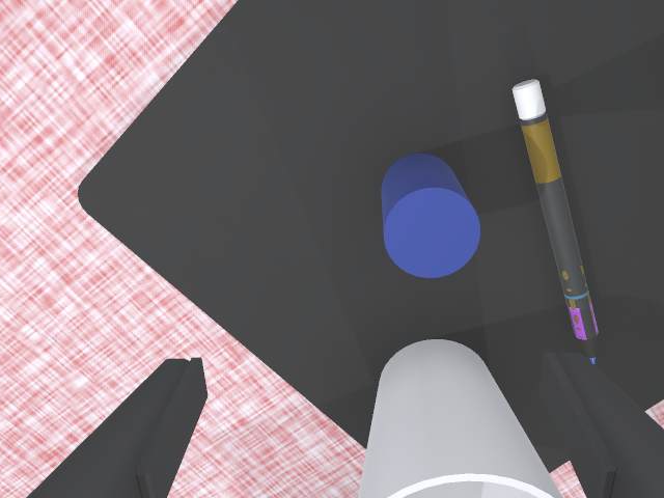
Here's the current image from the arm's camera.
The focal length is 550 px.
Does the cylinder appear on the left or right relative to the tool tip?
Right
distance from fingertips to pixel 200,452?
23.3 centimeters
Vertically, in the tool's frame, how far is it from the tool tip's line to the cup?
Down by 7.2 centimeters
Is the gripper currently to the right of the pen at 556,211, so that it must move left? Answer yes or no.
No
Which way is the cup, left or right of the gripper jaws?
Right
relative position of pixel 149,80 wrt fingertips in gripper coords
Left by 9.2 centimeters, up by 3.7 centimeters, forward by 15.1 centimeters
